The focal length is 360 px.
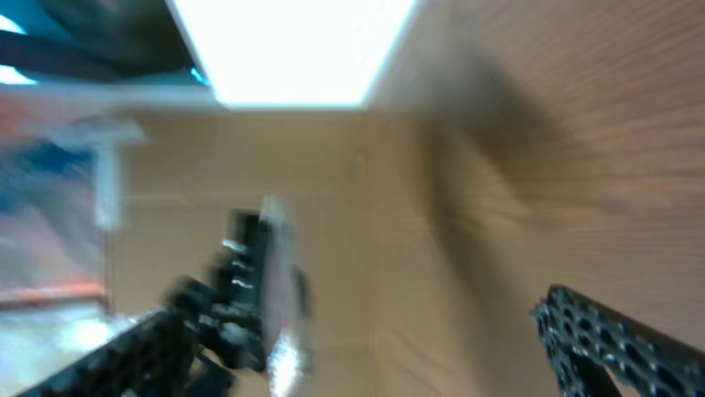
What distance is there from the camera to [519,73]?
1.033 feet

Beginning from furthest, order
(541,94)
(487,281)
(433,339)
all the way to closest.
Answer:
(433,339), (487,281), (541,94)

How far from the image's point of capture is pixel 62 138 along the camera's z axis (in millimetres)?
773

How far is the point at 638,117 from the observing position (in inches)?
8.33

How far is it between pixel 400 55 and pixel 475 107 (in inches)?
10.52

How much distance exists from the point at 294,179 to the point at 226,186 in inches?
6.33

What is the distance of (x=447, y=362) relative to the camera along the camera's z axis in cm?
48.4

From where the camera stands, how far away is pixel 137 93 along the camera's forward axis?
812mm

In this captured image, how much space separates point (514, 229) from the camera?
1.083 feet

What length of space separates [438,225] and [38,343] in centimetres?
85.5

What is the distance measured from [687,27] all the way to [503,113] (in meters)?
0.16

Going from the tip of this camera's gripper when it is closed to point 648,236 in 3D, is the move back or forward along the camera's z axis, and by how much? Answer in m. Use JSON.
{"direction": "forward", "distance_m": 0.114}

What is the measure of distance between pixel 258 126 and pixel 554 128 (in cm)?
71.2

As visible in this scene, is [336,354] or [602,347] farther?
[336,354]

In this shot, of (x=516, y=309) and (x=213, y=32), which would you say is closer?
(x=516, y=309)

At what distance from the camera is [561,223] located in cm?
27.5

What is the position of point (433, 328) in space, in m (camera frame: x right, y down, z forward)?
(0.124, 0.193, 0.524)

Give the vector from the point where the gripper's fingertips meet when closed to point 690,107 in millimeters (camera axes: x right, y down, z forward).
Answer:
(178, -82, 91)

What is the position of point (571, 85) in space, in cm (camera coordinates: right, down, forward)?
(16.2, -8.1, 25.9)

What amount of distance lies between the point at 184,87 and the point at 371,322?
0.72m

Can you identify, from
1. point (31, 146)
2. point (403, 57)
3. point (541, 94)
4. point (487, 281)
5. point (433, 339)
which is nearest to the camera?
point (541, 94)

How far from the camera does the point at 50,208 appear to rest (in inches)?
29.89

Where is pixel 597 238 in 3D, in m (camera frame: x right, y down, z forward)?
(0.170, 0.029, 0.243)

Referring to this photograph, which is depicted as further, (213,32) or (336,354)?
(336,354)

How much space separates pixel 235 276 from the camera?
33.7 cm

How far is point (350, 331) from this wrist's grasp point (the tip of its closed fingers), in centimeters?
83.2

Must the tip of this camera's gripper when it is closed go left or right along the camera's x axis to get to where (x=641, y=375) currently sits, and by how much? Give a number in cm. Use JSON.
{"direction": "right", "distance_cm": 5.2}
